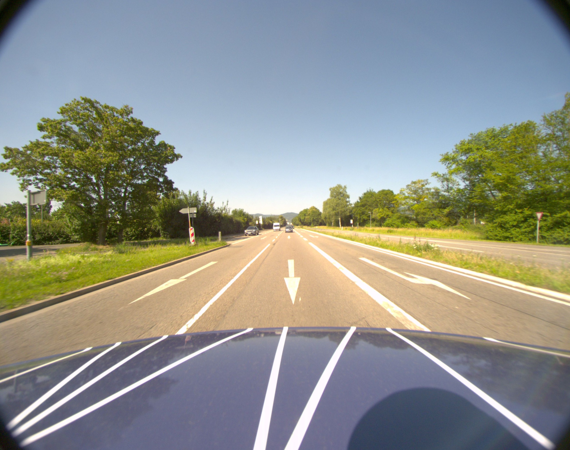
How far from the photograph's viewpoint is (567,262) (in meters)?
8.82

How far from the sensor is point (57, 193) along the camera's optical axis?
1348 centimetres

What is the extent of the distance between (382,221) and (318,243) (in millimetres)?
50557

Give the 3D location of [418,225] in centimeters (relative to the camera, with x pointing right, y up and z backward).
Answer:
(3193, 42, -4822)

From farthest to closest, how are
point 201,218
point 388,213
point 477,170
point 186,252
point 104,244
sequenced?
point 388,213 > point 477,170 > point 201,218 > point 104,244 > point 186,252

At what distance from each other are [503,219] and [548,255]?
1179 centimetres

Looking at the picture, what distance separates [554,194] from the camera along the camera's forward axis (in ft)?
54.5

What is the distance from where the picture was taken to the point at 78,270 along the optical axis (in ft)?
22.6

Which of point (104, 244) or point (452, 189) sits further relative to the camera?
point (452, 189)

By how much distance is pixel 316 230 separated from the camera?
1692 inches

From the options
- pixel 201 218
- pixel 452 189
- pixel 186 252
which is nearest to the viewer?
pixel 186 252

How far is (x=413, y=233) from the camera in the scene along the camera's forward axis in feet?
105

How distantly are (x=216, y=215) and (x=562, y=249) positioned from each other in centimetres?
3594

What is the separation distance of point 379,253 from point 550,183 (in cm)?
1862

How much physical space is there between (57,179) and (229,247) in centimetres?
1236

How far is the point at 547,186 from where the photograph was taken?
1665 cm

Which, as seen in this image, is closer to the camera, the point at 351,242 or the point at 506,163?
the point at 351,242

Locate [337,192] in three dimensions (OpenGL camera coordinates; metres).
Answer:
(20.62, 13.85, -79.80)

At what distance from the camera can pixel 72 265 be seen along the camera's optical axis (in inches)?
291

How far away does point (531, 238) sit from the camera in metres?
17.7

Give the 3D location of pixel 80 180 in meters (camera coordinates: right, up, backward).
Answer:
(-16.81, 3.84, -16.37)

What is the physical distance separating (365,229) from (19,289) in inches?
2056

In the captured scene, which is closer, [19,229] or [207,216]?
[19,229]
